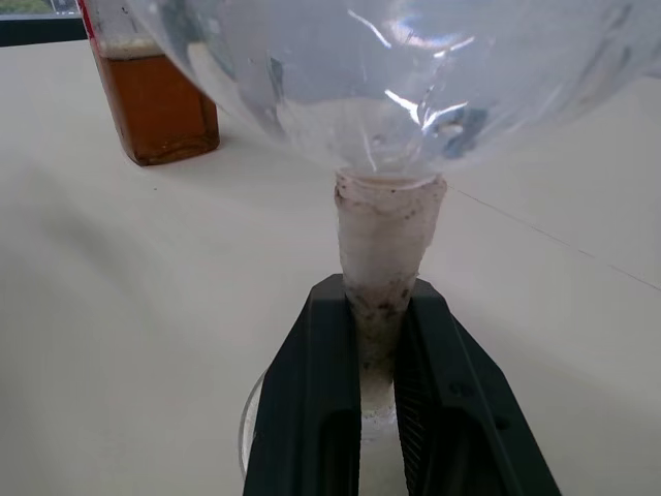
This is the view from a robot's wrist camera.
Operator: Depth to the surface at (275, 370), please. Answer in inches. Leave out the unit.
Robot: 2.5
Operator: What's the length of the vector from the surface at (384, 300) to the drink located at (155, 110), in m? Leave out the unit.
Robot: 0.225
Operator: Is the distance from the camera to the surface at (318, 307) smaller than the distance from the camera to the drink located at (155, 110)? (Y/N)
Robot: Y.
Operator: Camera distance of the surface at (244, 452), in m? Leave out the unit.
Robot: 0.111
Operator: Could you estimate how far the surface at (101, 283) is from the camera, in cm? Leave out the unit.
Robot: 16.7
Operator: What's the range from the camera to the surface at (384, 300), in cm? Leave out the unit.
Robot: 7.0
